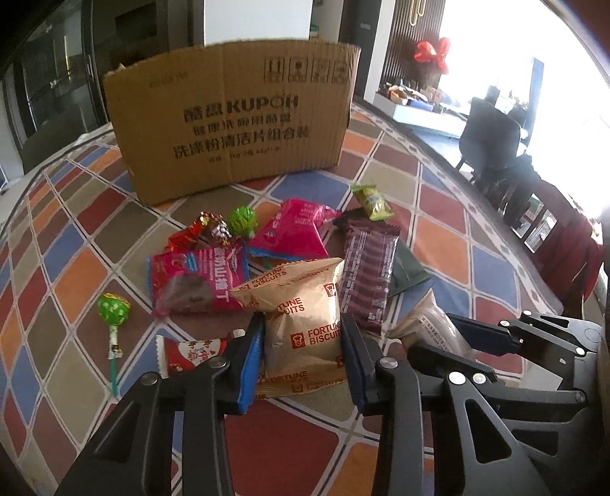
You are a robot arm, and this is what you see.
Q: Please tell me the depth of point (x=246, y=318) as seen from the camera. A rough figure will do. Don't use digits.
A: Sixteen centimetres
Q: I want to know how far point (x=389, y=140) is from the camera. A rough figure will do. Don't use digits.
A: Thirty-five centimetres
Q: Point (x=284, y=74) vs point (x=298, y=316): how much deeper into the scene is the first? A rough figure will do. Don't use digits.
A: Five centimetres
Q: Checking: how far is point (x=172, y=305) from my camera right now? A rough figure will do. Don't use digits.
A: Fourteen centimetres
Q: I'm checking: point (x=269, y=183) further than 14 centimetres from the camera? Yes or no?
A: Yes
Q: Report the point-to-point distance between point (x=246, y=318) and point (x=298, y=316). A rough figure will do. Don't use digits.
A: Six centimetres
